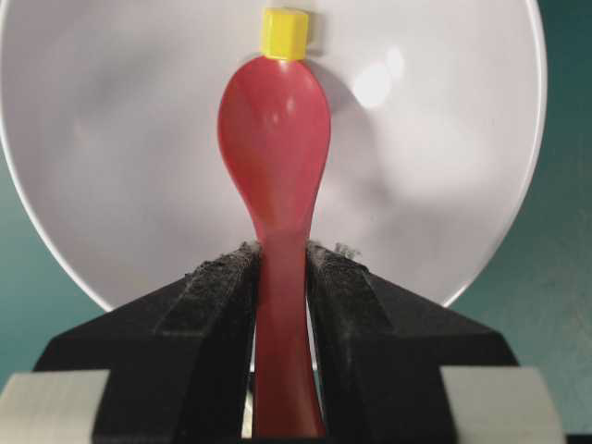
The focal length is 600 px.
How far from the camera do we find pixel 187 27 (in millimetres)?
195

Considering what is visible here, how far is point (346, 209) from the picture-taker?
21.0 centimetres

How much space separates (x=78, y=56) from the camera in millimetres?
182

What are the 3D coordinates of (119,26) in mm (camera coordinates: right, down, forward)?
(-53, -63, 186)

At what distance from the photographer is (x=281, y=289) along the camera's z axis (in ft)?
0.524

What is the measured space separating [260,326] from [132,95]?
0.092 metres

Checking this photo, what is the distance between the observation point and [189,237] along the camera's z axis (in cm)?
21.3

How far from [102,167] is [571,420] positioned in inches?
7.72

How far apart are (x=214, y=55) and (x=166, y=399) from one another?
150 mm

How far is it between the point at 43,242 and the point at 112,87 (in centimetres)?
9.6

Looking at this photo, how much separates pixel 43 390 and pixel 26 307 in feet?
0.700

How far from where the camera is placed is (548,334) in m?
0.222

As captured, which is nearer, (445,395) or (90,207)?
(445,395)

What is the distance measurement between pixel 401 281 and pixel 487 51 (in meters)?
0.069

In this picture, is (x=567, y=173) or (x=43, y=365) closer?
(x=43, y=365)

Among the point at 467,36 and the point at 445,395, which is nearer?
the point at 445,395

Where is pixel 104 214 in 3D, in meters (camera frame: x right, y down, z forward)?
(-0.061, -0.005, 0.195)

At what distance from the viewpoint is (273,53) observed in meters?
0.191

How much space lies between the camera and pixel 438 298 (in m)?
0.167

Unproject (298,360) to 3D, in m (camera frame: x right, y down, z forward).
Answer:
(0.002, 0.033, 0.151)

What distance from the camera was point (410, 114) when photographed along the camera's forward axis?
19.3cm

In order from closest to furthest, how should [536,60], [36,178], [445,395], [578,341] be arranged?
[445,395], [536,60], [36,178], [578,341]

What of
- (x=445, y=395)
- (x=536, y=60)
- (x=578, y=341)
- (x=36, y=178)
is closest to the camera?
(x=445, y=395)
